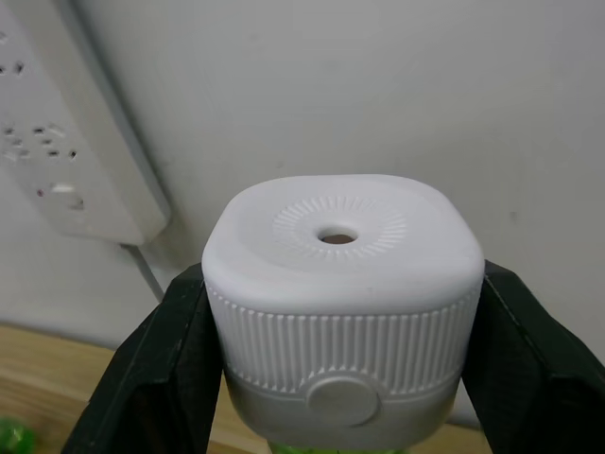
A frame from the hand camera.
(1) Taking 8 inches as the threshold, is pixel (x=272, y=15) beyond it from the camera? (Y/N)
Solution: N.
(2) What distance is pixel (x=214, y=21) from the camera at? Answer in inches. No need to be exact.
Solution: 6 inches.
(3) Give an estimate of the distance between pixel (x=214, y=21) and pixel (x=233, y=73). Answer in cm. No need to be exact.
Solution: 2 centimetres.
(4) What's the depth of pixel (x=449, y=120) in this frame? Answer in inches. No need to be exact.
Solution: 6 inches.
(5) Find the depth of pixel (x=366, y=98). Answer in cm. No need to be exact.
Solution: 15 centimetres.
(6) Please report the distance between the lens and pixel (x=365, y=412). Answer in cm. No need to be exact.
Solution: 7 centimetres.
